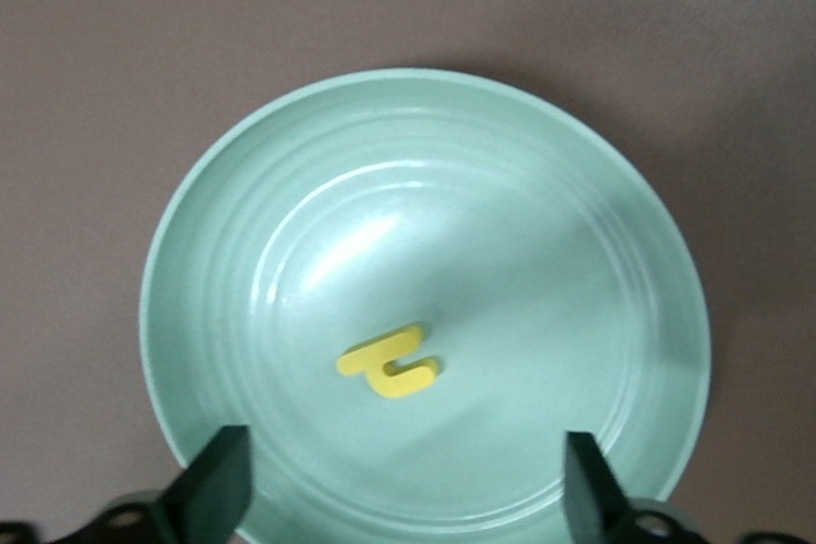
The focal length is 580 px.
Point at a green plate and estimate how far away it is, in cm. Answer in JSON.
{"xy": [620, 209], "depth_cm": 19.0}
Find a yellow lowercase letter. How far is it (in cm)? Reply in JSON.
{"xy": [390, 360], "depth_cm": 22.2}
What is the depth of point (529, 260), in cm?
21.0
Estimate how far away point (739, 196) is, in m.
0.20
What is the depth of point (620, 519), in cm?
11.4
